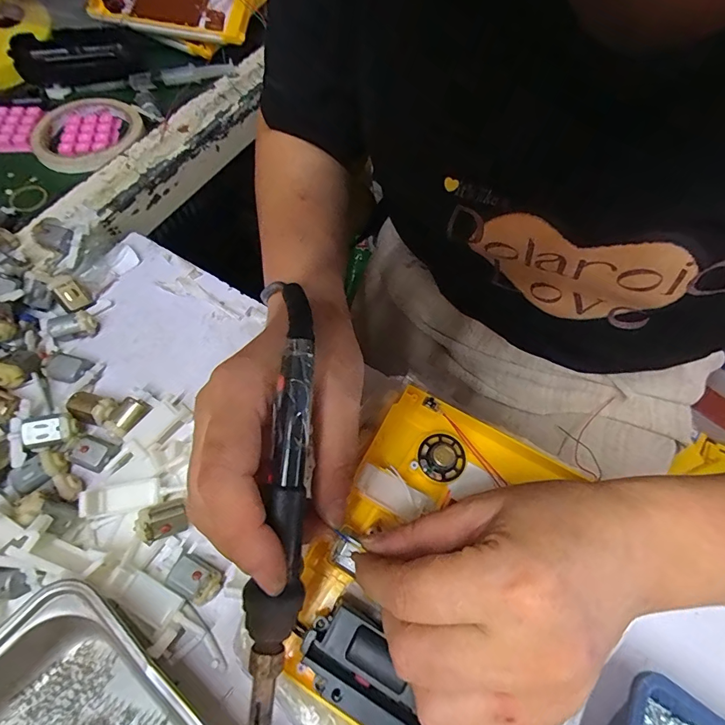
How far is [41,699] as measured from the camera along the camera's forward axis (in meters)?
0.216

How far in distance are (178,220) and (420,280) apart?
0.252 metres

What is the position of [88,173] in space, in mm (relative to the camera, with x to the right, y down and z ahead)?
(-246, -170, 375)

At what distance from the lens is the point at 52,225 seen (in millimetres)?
322

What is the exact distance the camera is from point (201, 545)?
0.849 feet

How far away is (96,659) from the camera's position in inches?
8.87

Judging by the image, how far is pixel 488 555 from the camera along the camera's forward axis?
0.494 feet

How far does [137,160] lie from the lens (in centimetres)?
37.8

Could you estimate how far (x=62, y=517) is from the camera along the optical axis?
0.238 m

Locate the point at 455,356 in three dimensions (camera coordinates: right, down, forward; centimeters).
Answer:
(8.6, -0.5, 38.8)

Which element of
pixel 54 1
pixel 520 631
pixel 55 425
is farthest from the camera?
pixel 54 1

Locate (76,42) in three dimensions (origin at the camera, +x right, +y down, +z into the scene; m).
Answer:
(-0.290, -0.325, 0.424)

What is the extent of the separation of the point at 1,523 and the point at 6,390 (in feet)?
0.318

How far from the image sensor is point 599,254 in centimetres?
19.4

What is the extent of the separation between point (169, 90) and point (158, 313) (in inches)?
10.53

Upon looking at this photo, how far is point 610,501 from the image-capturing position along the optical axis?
0.584ft

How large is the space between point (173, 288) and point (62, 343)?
87mm

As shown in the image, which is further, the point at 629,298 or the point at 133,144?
the point at 133,144

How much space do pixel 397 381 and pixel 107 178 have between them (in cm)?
31.5

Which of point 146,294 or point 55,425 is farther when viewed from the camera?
point 146,294

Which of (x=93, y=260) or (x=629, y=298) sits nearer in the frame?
(x=629, y=298)

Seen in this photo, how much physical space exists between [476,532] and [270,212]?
24.5 cm

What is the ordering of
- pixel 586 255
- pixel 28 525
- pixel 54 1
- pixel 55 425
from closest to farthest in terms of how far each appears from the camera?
1. pixel 586 255
2. pixel 28 525
3. pixel 55 425
4. pixel 54 1
